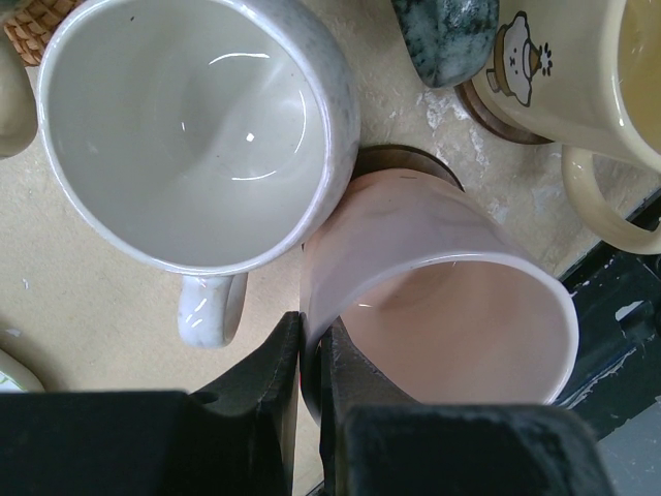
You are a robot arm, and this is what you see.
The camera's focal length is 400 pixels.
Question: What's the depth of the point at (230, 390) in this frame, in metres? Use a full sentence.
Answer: The z-distance from the camera to the point at (230, 390) is 0.077 meters.

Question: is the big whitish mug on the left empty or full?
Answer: it looks empty.

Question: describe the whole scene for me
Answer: a dark gripper is reaching in from the bottom, with its fingers at the rim of a pale pink cup on a beige surface. a big whitish mug sits to the left, and a cream mug with a little cartoon animal on it is at the upper right. there's also a dark green mottled stone-like object near the top and something black along the right side.

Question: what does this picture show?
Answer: a black gripper at the edge of a pink cup, with a couple of other mugs around it on a beige surface.

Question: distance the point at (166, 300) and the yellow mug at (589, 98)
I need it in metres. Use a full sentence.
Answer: Taking depth into account, the point at (166, 300) and the yellow mug at (589, 98) are 0.219 meters apart.

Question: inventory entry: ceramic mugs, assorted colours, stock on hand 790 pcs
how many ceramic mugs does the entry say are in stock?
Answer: it lists 790 pcs.

